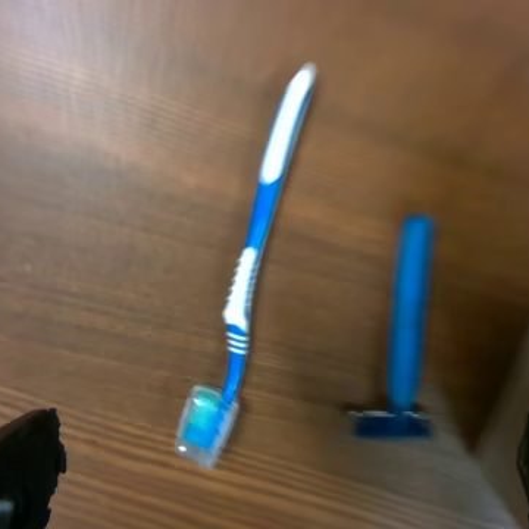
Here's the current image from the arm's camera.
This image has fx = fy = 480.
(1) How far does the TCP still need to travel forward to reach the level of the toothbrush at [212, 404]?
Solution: ~4.0 in
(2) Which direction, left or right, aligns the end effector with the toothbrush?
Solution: left
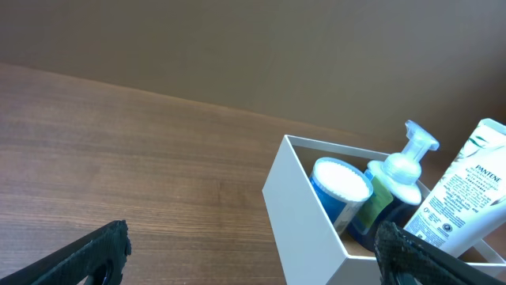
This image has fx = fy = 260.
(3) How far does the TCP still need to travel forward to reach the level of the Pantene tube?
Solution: ~4.7 in
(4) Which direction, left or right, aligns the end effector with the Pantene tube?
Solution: right
